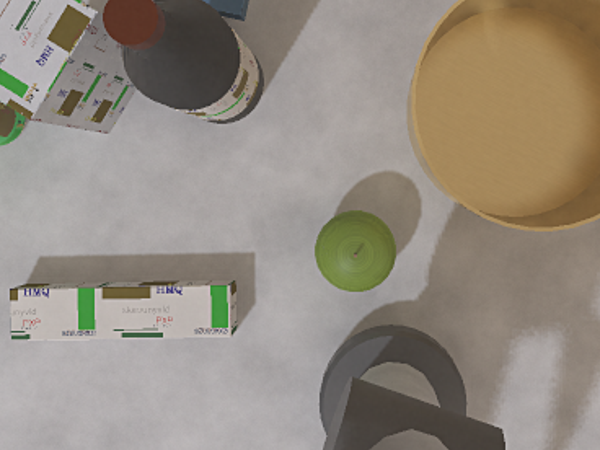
the box seen at (x=123, y=310) depth - 0.729 meters
the bottle seen at (x=185, y=56) depth estimate - 0.516 meters
farther object (the spot at (x=25, y=69) | the spot at (x=584, y=145)) - the spot at (x=584, y=145)
depth at the spot at (x=88, y=59) - 0.608 meters
